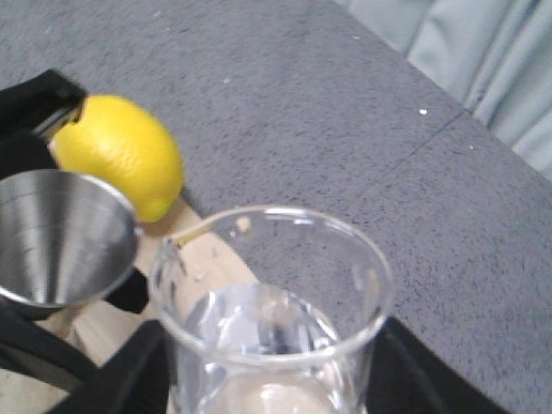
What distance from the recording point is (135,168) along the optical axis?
28.3 cm

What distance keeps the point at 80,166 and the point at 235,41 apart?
25.0 cm

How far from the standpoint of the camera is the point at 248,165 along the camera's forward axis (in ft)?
1.343

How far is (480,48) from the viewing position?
0.486 meters

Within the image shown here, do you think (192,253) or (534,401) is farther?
(534,401)

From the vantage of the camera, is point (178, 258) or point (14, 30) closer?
point (178, 258)

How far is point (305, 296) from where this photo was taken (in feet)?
0.477

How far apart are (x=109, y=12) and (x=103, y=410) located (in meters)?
0.442

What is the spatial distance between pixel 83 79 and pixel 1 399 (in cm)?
24.2

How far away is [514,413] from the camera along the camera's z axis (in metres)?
0.360

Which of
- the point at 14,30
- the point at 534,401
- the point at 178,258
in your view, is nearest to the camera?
the point at 178,258

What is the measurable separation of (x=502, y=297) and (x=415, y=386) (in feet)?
1.191

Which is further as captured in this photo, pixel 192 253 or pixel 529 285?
pixel 529 285

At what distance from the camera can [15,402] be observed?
25.7 cm

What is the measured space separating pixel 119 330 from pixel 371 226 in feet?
0.691

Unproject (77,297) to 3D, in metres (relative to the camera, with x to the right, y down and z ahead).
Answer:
(-0.059, 0.027, 0.155)

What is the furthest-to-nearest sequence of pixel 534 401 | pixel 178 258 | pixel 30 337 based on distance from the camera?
pixel 534 401
pixel 30 337
pixel 178 258

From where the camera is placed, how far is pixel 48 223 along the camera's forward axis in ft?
0.528

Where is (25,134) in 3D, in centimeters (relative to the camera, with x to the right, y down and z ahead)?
(-8.4, -2.4, 17.8)

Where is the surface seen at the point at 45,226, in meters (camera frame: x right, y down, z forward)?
(-0.070, 0.006, 0.161)

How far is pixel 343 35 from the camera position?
1.774 ft

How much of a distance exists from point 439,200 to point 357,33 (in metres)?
0.208

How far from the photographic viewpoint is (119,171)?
0.281 metres
